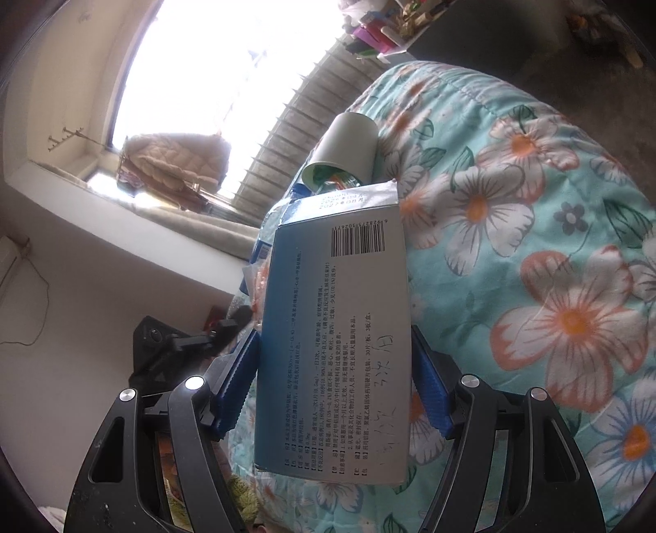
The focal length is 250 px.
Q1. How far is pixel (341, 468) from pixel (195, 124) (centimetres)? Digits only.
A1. 259.8

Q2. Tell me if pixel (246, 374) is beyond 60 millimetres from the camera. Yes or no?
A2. Yes

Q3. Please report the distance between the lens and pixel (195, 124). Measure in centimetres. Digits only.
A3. 179.3

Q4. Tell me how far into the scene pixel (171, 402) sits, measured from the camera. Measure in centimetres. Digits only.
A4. 6.3

